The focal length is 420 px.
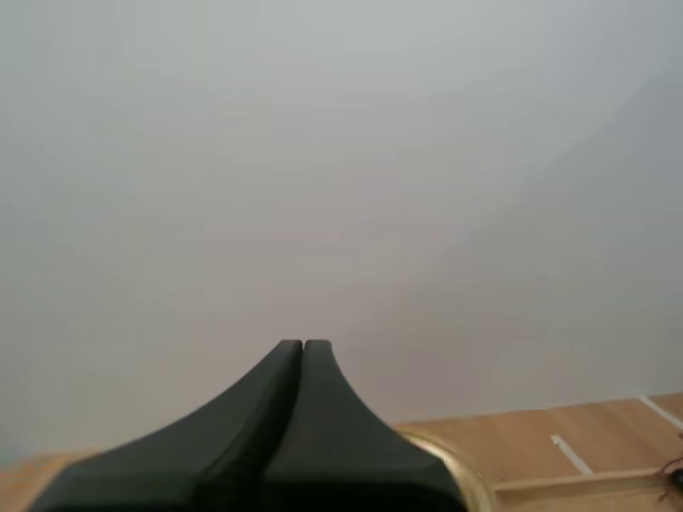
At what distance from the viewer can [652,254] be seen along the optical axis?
20.83 inches

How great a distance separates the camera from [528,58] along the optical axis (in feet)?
1.50

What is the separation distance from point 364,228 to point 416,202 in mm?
68

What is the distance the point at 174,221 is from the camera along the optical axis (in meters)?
0.46

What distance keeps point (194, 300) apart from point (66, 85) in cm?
25.5

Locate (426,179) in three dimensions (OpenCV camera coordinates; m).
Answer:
(0.091, -0.080, 0.475)

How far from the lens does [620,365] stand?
22.09 inches

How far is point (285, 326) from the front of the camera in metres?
0.50

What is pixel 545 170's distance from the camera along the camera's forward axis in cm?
48.8

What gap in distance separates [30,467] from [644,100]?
83.5cm

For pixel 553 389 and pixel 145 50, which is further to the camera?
pixel 553 389

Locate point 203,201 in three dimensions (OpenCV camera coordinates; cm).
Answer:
(-15.6, -5.4, 45.3)

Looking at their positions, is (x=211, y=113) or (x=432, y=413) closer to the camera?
(x=211, y=113)

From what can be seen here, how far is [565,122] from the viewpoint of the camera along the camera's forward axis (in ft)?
1.56

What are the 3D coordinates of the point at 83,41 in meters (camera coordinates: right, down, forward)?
(-0.258, -0.206, 0.405)

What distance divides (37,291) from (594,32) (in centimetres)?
68.2

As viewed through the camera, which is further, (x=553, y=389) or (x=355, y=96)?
(x=553, y=389)

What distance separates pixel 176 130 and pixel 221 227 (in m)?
0.11

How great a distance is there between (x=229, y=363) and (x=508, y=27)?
0.50 m

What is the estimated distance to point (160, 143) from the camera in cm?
43.4

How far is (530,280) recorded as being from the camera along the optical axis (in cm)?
52.0
